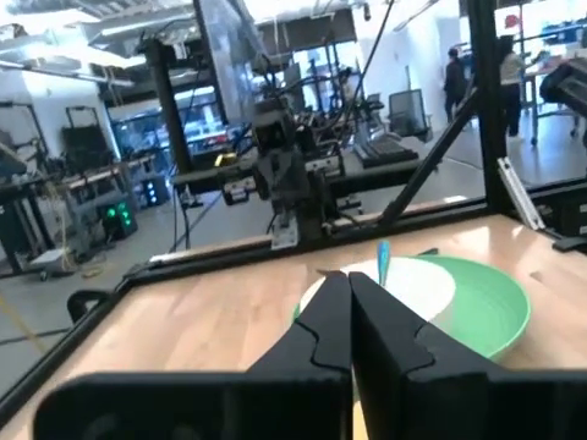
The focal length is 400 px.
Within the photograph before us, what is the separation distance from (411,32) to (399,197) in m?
4.162

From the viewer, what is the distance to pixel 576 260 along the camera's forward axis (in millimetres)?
506

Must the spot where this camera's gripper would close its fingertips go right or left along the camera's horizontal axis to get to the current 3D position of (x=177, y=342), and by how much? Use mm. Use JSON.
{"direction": "left", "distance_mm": 169}

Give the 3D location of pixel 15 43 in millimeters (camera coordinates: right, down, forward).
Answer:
(-3164, -2013, 4657)

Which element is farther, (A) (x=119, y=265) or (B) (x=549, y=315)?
(A) (x=119, y=265)

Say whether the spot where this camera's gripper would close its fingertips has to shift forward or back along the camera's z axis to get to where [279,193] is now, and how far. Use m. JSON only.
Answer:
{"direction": "forward", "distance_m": 0.409}

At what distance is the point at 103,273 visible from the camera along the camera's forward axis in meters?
3.824

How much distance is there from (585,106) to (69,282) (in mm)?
4081

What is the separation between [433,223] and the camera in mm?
763

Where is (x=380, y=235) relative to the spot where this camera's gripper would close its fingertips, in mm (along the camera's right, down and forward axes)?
(155, 10, 655)

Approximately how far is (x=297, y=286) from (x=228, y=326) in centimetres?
13.3

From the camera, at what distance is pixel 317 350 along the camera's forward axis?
0.064 meters

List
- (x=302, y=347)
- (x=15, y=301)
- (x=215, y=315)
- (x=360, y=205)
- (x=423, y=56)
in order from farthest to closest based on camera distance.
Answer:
(x=423, y=56) > (x=15, y=301) > (x=360, y=205) > (x=215, y=315) > (x=302, y=347)

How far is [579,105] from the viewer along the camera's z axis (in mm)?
829

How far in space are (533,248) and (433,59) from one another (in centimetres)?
426.6

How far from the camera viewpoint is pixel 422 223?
2.506 feet

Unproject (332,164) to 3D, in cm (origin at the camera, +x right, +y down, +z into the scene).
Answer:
(5.6, -8.0, 57.0)

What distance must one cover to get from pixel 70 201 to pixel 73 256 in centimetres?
59.5

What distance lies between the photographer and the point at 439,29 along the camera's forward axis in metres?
4.199

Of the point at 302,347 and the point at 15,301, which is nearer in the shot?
the point at 302,347

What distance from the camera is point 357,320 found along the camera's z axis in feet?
0.275

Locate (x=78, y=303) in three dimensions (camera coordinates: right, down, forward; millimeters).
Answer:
(-367, 144, 693)

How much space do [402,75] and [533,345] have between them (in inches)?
174.37

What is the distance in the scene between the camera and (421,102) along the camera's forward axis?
4.344 m

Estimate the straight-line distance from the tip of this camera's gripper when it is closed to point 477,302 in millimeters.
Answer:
390

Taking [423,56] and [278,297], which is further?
[423,56]

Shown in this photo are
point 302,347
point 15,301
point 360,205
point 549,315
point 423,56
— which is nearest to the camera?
point 302,347
